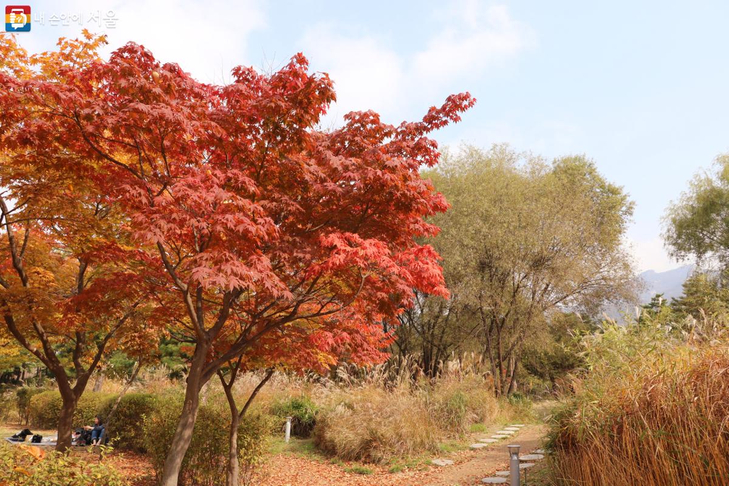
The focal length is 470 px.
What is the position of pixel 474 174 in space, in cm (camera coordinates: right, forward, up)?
(360, 1544, 223)

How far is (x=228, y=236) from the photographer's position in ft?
15.3

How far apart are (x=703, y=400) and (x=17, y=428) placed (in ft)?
56.9

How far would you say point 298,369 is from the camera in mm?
7371

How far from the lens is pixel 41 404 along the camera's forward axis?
13664 mm

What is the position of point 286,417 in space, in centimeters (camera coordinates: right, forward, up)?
(-180, 1090, -403)

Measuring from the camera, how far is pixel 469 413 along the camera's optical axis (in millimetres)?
10672

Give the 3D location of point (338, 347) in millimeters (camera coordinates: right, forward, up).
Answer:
(-410, 7336, -1617)

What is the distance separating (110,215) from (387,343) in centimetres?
489

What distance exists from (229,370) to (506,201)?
9564 millimetres

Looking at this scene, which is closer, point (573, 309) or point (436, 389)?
point (436, 389)

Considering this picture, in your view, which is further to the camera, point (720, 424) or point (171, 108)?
point (171, 108)

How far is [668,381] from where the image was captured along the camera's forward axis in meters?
4.23

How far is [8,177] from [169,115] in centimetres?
334

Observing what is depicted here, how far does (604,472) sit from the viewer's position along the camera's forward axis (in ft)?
14.7

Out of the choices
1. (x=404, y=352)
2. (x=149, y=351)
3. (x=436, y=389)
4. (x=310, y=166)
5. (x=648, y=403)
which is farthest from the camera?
(x=404, y=352)

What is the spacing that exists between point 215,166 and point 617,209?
19.3 meters

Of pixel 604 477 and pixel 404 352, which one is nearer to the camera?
pixel 604 477

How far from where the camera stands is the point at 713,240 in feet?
67.7

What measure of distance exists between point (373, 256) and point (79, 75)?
366 cm

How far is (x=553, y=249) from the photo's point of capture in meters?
14.6

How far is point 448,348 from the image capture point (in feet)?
60.8

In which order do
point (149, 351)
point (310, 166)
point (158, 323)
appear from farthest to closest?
1. point (149, 351)
2. point (158, 323)
3. point (310, 166)
